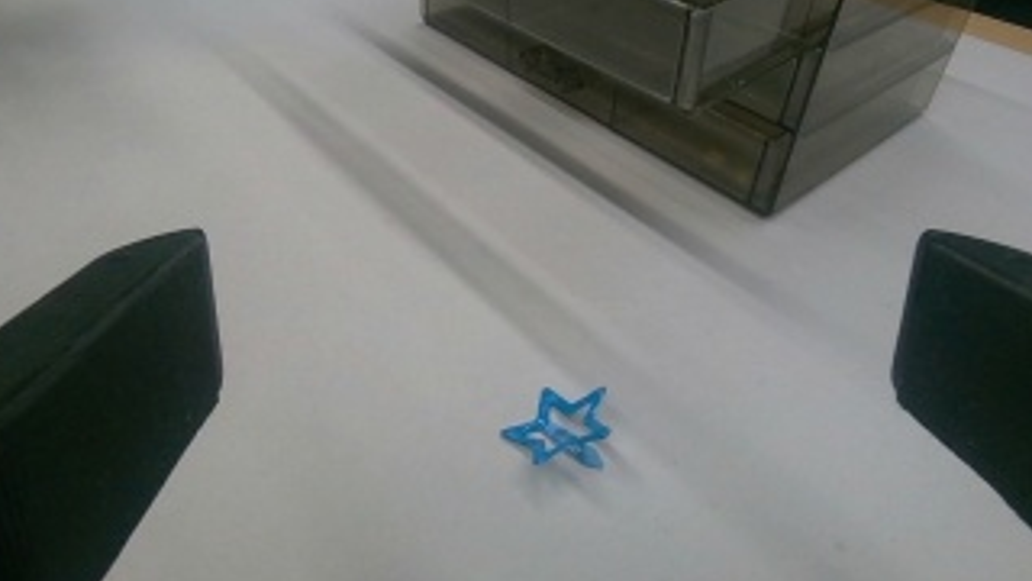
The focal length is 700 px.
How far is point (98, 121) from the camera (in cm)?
31.8
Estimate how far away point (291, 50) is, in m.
0.38
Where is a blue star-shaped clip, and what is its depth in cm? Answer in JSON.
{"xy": [549, 440], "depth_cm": 19.0}
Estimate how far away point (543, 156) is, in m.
0.30
